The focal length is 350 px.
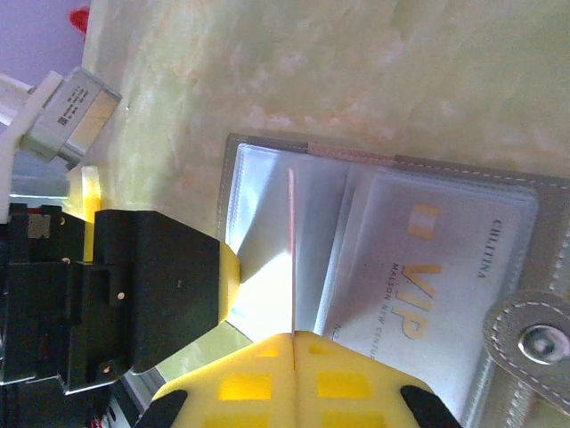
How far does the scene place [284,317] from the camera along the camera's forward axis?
154mm

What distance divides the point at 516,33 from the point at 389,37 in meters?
0.04

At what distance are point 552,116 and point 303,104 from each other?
0.10 metres

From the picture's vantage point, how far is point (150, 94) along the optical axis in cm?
28.9

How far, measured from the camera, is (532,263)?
0.313ft

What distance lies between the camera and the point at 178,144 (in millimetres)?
251

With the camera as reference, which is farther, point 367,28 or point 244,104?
point 244,104

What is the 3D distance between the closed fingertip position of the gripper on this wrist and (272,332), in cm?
7.0

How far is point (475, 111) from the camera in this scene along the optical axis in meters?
0.11

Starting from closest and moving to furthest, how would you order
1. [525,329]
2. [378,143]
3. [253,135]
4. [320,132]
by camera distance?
[525,329]
[378,143]
[320,132]
[253,135]

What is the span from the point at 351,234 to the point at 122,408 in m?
0.25

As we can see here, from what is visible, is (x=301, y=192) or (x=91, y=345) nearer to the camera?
(x=91, y=345)

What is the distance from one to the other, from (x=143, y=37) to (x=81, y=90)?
0.18 meters

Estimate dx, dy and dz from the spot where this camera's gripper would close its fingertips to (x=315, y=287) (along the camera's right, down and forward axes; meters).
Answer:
(0.010, -0.006, 0.051)

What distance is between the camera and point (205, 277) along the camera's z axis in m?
0.14

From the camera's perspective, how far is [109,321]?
0.12m

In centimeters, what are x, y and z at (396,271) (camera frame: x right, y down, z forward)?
(3.8, 2.0, 12.1)

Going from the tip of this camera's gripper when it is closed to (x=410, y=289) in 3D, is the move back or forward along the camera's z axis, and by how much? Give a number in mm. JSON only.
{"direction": "forward", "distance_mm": 24}

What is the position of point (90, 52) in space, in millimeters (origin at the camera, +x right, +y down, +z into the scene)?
(-240, -198, 418)

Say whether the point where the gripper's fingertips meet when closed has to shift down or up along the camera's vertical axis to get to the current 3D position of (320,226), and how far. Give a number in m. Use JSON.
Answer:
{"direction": "up", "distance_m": 0.032}

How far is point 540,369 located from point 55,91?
0.678 feet

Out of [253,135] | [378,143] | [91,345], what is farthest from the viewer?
[253,135]

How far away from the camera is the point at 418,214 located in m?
0.12

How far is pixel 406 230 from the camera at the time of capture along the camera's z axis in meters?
0.12

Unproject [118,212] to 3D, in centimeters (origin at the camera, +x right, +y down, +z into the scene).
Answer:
(-6.2, -0.1, 12.7)

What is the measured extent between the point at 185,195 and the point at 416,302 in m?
0.17

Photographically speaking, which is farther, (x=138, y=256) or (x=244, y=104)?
(x=244, y=104)
